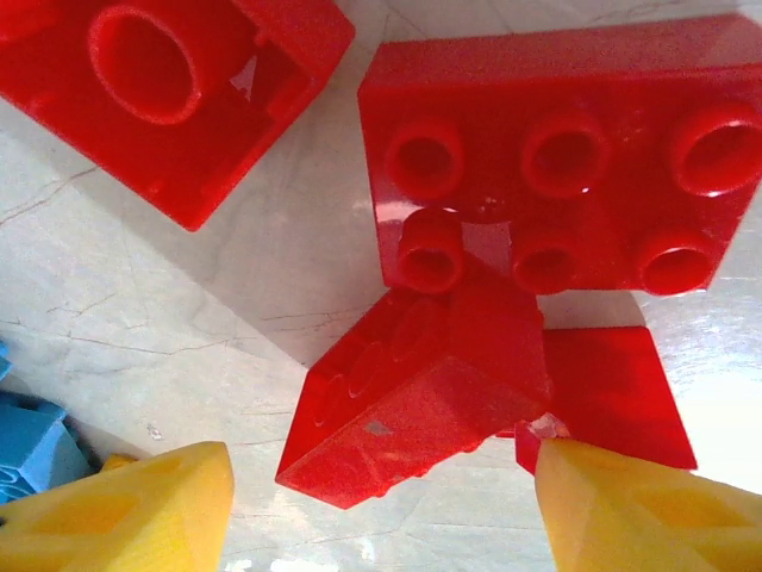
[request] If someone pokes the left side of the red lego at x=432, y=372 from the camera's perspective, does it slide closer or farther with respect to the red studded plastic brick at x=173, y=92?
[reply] Farther.
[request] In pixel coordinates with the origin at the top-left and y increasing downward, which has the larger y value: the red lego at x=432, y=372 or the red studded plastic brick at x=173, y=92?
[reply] The red lego.
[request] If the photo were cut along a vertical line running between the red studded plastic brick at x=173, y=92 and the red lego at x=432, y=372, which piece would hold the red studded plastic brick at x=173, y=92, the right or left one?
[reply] Left.
